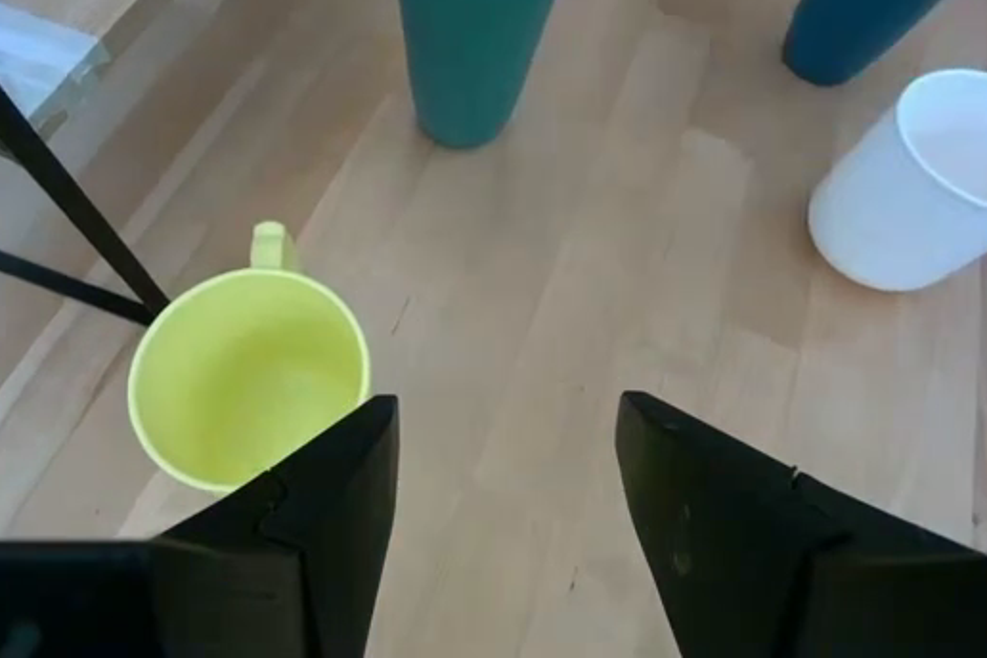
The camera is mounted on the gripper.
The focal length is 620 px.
Prompt: In image terms, is the handle at (274,255) left of the end effector?
Response: Yes

Prompt: What is the depth gap between the gripper fingertips and the handle at (274,255), along the approach direction only? Answer in m. Answer in a sentence.
Response: Measured along the approach axis, the fingertips are short of the handle at (274,255) by 0.155 m.

Prompt: Up or down in my own frame, to aim at the teal-green cup at (475,10)? Answer in a sentence.
Response: To point right at the teal-green cup at (475,10), the image-frame shift for the gripper is up.

Prompt: What distance is the teal-green cup at (475,10) from the camera at? Answer in m. Answer in a sentence.
Response: The camera is separated from the teal-green cup at (475,10) by 0.275 m.

